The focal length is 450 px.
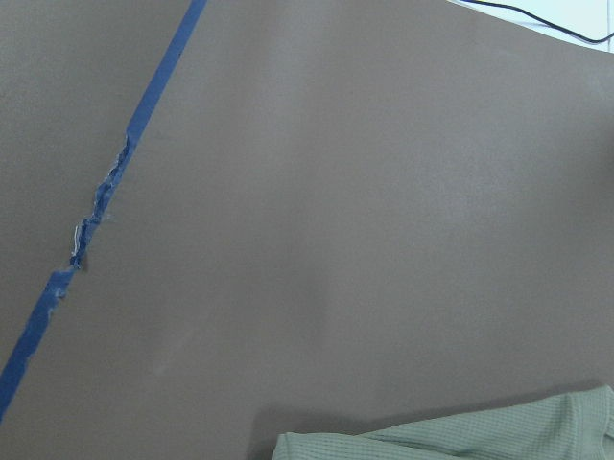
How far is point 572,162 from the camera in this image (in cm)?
31.8

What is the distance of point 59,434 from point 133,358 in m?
0.05

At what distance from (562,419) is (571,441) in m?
0.01

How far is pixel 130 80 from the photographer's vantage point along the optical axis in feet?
0.93

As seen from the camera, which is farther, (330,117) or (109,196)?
(330,117)

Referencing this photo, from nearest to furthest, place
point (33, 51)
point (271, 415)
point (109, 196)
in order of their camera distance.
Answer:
1. point (271, 415)
2. point (109, 196)
3. point (33, 51)

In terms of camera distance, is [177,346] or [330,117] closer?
[177,346]

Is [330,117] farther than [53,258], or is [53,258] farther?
[330,117]

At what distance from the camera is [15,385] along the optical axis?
214mm

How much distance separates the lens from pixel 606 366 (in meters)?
0.27

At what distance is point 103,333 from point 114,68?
0.17 metres

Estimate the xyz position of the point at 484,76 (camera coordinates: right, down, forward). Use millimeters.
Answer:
(133, -117, 333)

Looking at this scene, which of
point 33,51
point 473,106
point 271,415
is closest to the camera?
point 271,415

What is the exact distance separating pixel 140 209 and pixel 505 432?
0.777 ft

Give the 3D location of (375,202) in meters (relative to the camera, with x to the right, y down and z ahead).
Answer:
(0.043, -0.019, 0.281)

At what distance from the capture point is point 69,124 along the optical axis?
0.27 meters

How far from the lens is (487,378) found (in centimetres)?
25.2

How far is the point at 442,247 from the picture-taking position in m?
0.28

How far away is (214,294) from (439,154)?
174 millimetres

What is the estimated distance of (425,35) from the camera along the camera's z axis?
338 mm

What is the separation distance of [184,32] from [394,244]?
20.1 cm

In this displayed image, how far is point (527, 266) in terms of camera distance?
28.1cm

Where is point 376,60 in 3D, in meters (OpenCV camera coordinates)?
(0.050, -0.124, 0.321)
